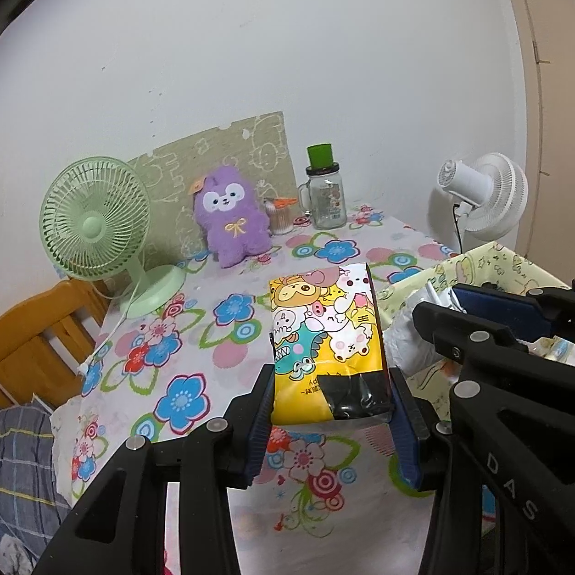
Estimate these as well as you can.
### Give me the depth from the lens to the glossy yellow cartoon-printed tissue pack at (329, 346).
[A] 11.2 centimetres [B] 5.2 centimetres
[A] 11.2 centimetres

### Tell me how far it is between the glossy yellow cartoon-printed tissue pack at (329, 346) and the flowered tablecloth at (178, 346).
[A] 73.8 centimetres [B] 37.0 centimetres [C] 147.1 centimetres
[B] 37.0 centimetres

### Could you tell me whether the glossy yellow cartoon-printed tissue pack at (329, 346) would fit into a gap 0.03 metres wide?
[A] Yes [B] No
[B] No

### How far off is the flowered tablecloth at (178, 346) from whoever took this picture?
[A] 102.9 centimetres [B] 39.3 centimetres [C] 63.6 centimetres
[B] 39.3 centimetres

